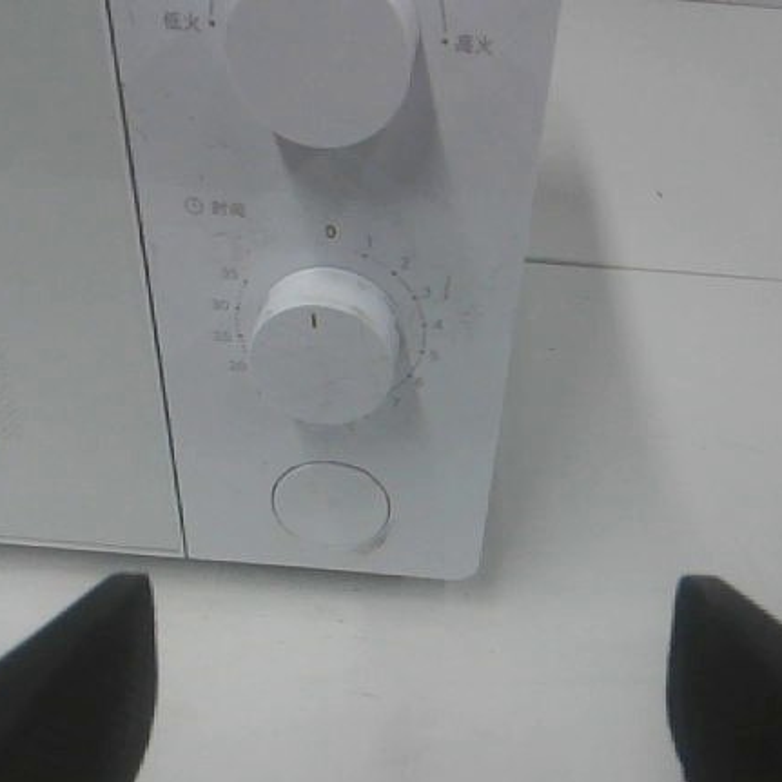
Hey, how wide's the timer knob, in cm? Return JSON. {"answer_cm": 3.7}
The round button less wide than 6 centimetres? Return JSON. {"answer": true}
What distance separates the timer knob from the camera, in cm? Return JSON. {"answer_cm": 21.7}
